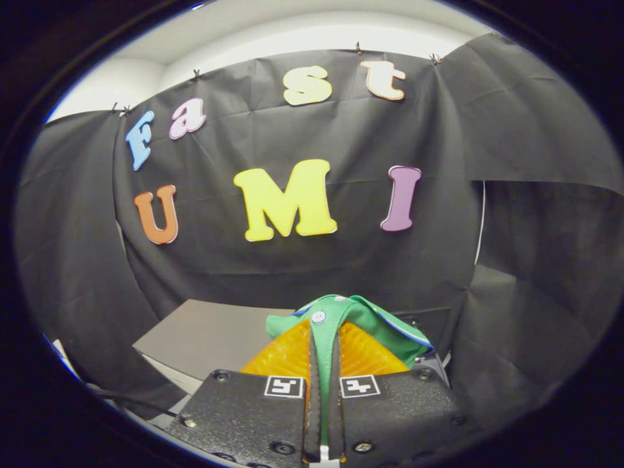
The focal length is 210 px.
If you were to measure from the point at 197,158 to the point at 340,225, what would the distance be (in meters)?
0.695

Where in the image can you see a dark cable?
(132,398)

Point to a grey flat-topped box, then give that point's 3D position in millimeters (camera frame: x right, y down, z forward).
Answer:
[197,338], at (-274, 277, 375)

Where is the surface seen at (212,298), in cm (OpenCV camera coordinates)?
(-49.9, 36.2, 90.5)

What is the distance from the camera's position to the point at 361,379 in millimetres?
60

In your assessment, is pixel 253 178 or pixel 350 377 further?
pixel 253 178

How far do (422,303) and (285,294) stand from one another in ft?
2.036

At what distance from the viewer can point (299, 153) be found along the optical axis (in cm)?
72.0

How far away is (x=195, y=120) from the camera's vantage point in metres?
0.706

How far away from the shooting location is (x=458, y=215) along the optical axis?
2.223 ft

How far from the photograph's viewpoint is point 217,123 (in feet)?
2.325

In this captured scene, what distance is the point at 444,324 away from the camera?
758 mm

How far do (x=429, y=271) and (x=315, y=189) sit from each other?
0.606 meters

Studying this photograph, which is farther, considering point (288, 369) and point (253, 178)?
point (253, 178)

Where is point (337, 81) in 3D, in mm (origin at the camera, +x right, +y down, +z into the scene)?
(86, -729, 634)

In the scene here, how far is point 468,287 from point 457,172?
0.562 m

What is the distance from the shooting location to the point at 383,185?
72.9cm

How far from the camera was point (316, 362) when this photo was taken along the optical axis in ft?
0.277

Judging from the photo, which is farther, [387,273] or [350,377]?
[387,273]
